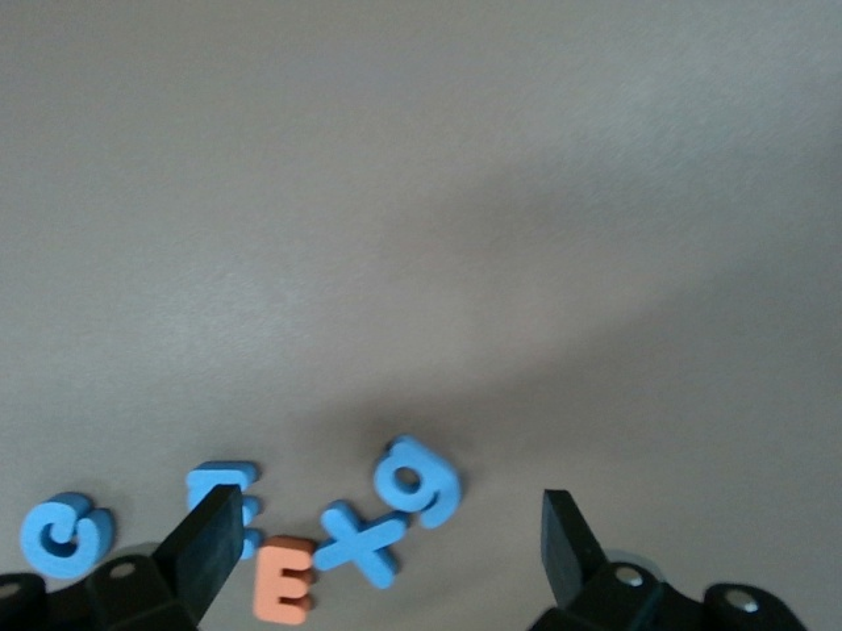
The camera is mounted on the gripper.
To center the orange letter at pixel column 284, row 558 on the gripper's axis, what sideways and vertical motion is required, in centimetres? 4 left and 3 down
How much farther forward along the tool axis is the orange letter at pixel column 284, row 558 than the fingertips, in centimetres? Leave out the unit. 3
